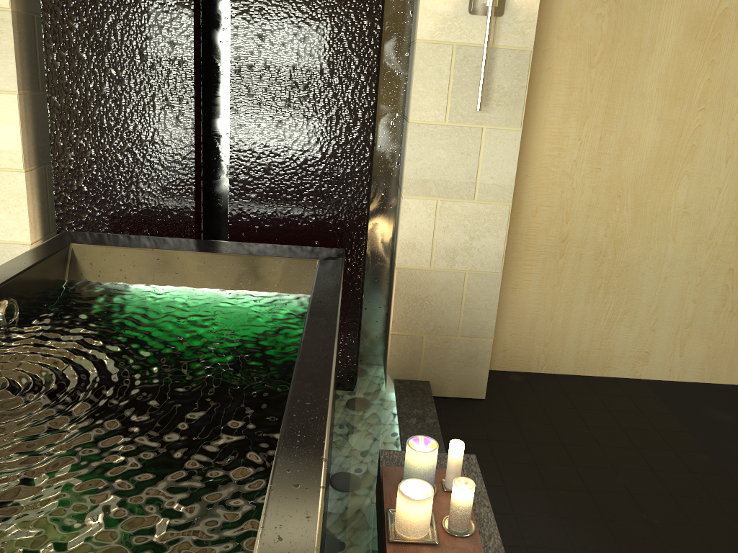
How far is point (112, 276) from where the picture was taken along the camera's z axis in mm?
2256

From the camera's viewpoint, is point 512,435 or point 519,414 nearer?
point 512,435

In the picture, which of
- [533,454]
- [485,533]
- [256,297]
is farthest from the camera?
[533,454]

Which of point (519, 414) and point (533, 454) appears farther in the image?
point (519, 414)

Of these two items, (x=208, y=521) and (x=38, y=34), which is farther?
(x=38, y=34)

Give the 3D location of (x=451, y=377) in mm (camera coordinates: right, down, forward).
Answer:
(377, 507, 2918)

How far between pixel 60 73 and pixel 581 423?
8.57 ft

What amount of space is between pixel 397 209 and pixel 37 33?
5.54ft

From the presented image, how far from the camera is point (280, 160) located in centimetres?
264

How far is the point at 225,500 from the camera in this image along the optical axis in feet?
3.85

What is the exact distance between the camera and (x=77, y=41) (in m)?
2.50

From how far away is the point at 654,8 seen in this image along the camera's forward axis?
2.78 meters

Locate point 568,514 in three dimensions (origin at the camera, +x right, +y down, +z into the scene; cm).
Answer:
(69, 85, 220)

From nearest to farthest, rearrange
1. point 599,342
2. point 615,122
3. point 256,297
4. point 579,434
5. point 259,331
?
point 259,331, point 256,297, point 579,434, point 615,122, point 599,342

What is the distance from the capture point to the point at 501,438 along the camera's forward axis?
265 cm

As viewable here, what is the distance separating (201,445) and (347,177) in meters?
1.55

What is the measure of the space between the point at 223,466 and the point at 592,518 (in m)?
1.48

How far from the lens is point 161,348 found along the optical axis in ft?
5.78

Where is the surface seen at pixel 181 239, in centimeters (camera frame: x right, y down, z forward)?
(-71, -10, 243)

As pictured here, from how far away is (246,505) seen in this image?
116cm

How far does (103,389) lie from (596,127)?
2372mm

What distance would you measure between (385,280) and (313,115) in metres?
0.90

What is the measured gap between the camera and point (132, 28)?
2.48 m
